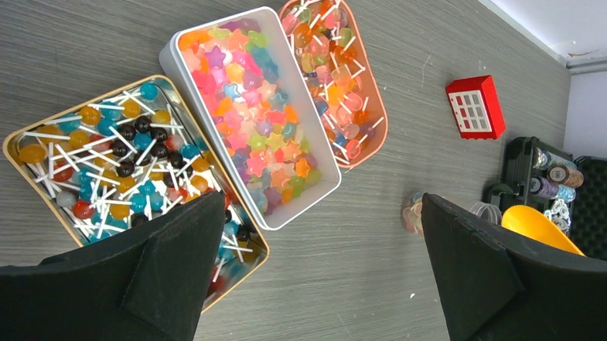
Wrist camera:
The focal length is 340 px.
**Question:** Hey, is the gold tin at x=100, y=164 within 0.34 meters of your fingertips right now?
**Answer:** Yes

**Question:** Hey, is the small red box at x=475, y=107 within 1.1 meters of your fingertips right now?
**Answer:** Yes

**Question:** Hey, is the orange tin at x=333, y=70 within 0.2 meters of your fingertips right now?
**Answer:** No

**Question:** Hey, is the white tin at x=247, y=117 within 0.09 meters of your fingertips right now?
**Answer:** No

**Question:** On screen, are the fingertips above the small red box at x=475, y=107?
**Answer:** No

